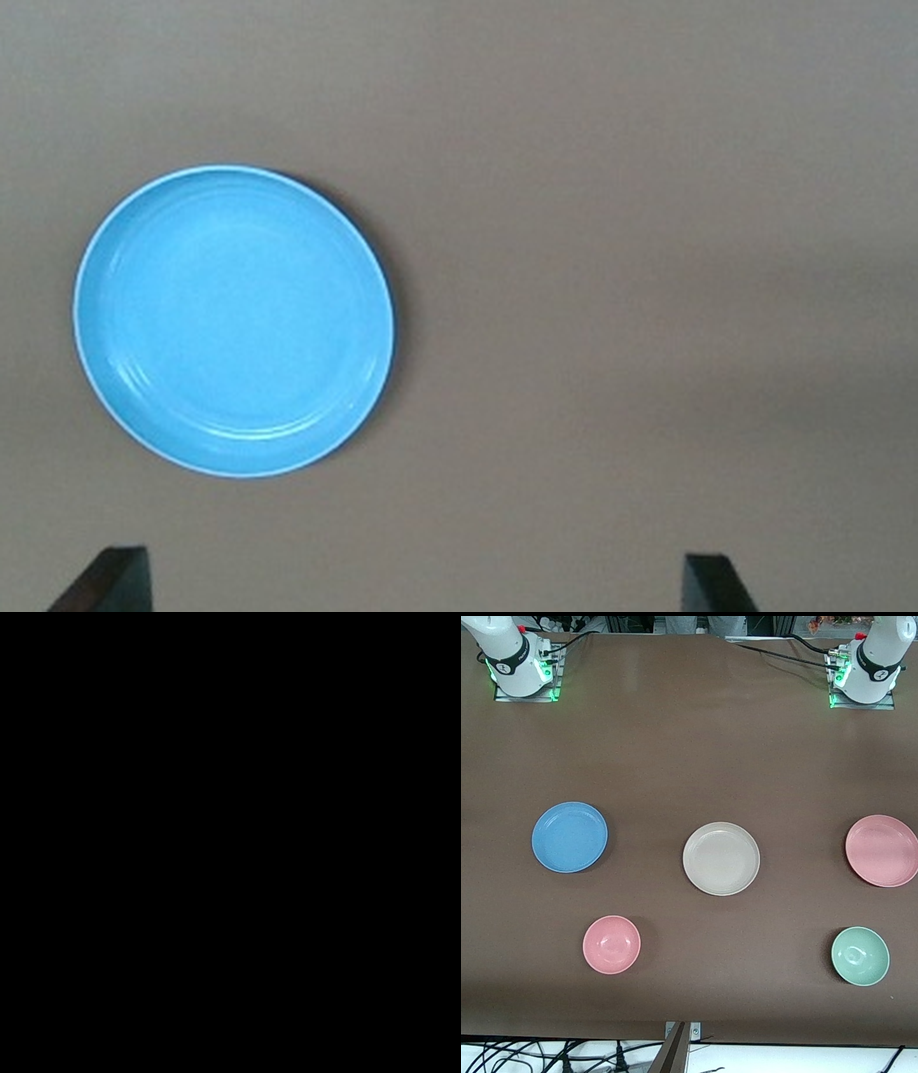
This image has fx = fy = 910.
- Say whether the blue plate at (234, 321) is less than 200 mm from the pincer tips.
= No.
